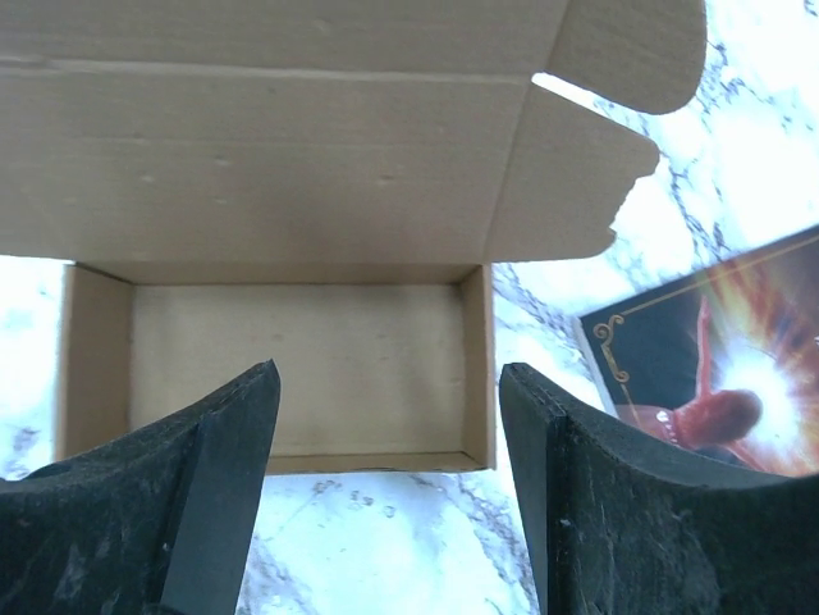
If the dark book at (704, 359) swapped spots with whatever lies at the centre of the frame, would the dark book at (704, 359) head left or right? Left.
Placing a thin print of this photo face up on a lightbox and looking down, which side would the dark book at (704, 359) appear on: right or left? Right.
